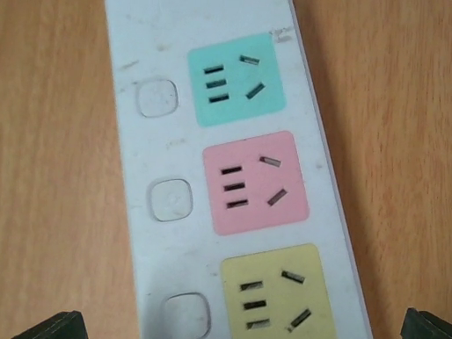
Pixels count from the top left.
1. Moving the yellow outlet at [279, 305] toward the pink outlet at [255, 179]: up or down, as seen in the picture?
up
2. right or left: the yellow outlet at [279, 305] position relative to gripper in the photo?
right
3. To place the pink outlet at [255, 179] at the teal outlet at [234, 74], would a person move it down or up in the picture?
up
